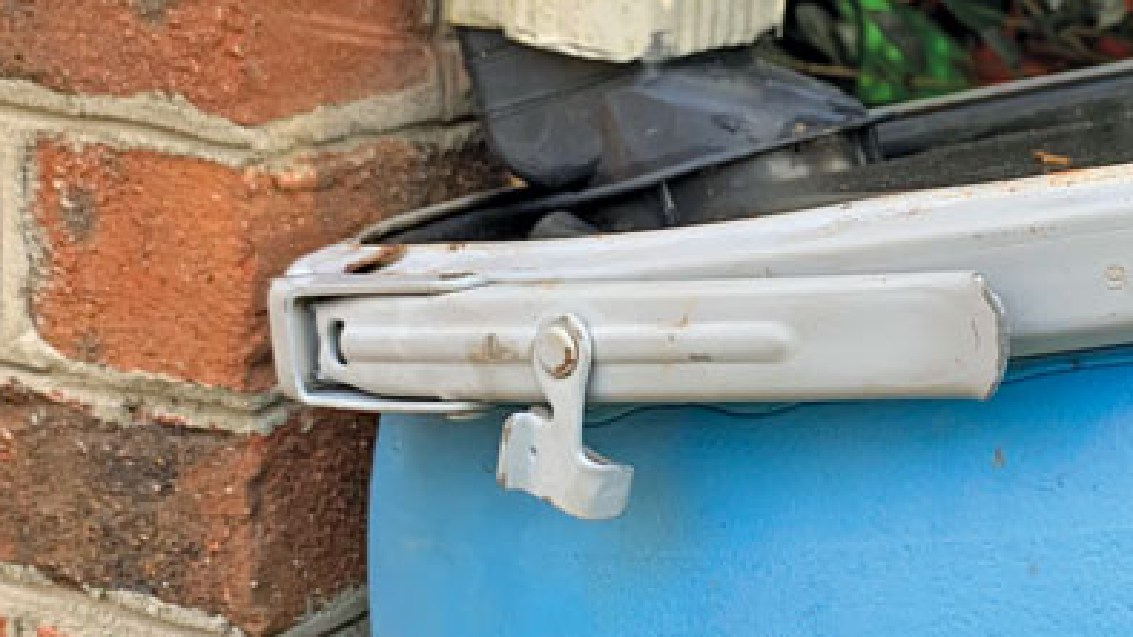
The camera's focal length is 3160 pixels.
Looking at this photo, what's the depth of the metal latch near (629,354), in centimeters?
The metal latch near (629,354) sits about 75.7 centimeters away.
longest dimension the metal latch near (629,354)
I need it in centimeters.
around 17.4 centimeters
